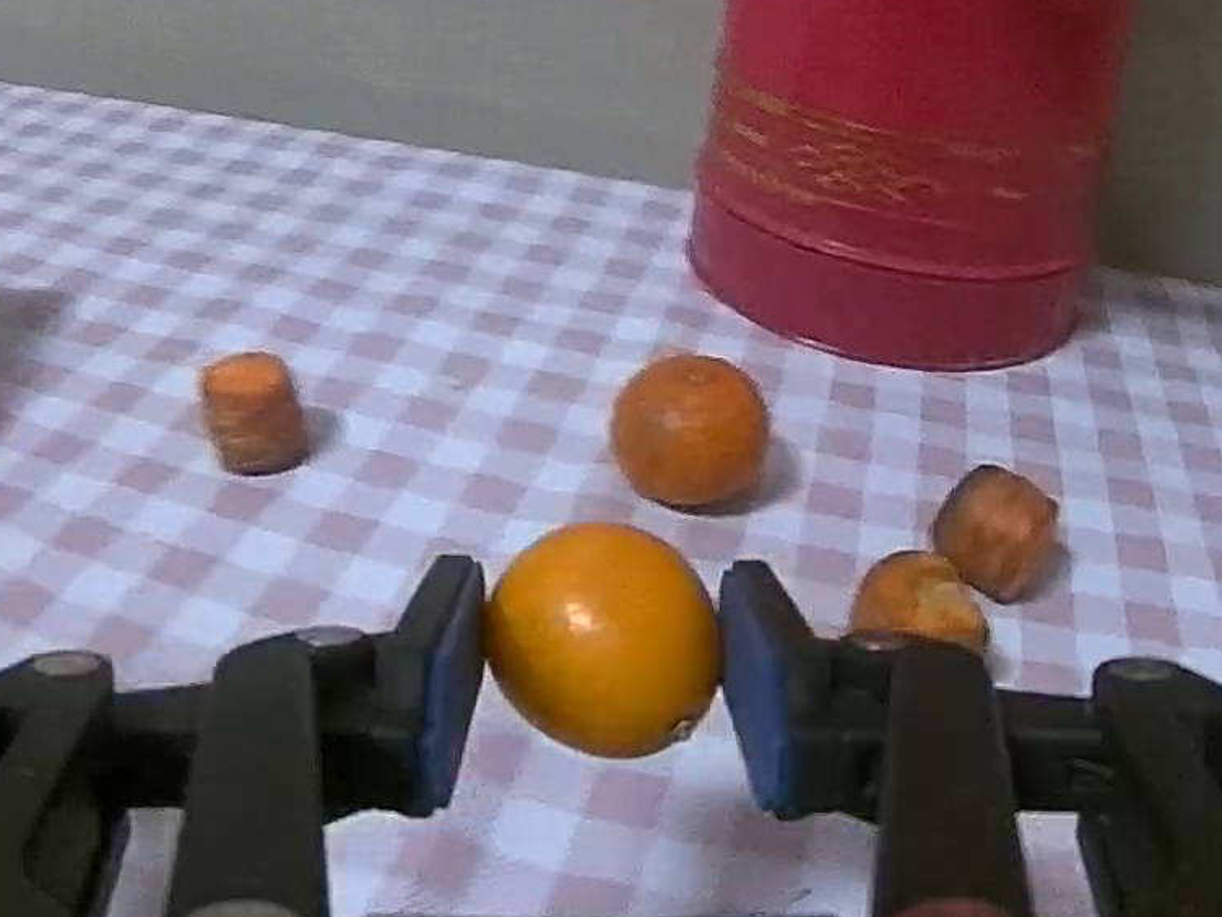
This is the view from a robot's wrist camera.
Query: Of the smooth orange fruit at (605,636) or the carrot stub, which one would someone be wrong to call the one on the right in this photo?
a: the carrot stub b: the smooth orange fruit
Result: a
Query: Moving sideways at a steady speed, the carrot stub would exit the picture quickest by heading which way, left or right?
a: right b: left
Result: b
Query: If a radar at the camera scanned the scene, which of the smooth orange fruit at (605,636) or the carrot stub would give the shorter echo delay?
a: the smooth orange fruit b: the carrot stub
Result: a
